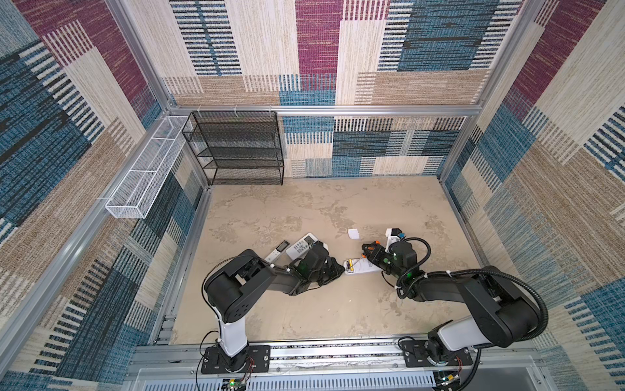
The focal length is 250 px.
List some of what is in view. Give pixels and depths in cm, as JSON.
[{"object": "white battery cover", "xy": [353, 233], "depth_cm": 104.1}, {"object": "black wire mesh shelf", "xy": [236, 147], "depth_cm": 112.5}, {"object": "white wire mesh basket", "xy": [141, 180], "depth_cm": 75.5}, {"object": "aluminium base rail", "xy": [361, 365], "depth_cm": 73.8}]
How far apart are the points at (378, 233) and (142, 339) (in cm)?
90.8
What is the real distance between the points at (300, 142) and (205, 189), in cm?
54.9
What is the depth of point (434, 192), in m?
1.20
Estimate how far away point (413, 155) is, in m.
1.20
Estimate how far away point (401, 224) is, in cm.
109.4
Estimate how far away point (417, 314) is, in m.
0.83
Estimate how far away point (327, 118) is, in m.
1.03
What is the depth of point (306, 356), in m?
0.76
